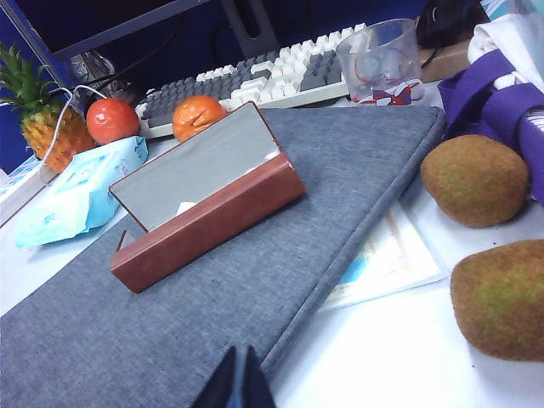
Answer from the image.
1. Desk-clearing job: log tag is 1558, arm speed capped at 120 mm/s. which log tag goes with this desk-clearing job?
1558
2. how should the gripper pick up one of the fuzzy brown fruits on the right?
Grip it gently around its middle with low force so it doesn't bruise.
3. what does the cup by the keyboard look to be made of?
clear plastic or glass
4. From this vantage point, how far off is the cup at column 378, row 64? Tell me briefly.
It's 376 mm away.
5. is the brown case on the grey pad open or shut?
It's open, with the lid tilted back.
